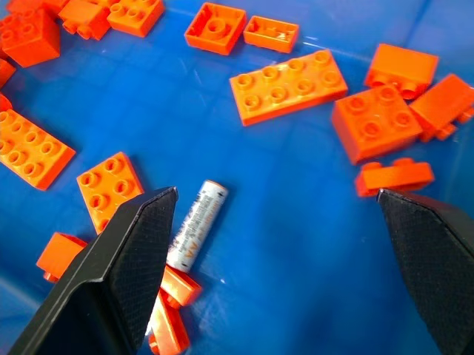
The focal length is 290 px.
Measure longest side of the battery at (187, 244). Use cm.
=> 4.7 centimetres
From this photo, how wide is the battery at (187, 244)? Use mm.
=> 13 millimetres
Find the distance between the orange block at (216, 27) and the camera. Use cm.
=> 19.5 centimetres
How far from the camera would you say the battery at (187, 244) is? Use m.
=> 0.145 metres
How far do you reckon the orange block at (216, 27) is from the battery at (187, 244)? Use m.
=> 0.144 metres
